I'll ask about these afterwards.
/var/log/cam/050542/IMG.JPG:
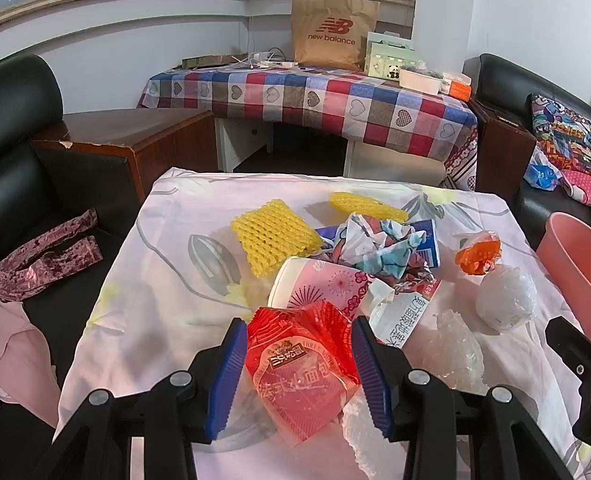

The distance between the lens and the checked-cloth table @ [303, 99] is 88.2 cm.
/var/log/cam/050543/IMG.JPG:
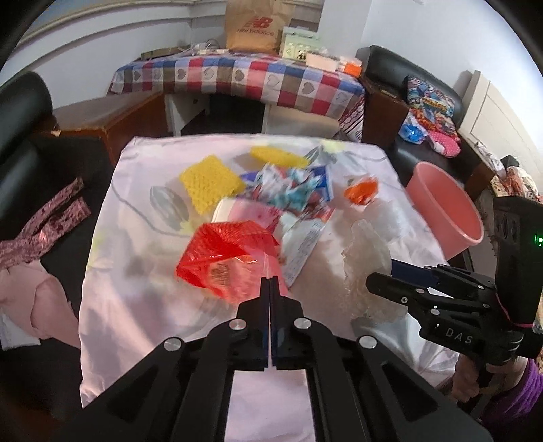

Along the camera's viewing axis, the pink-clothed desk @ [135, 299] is 17.1 cm out.
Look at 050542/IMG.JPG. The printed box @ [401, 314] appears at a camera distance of 20.1 cm.
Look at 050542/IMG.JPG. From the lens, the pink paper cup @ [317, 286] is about 19.4 cm away.
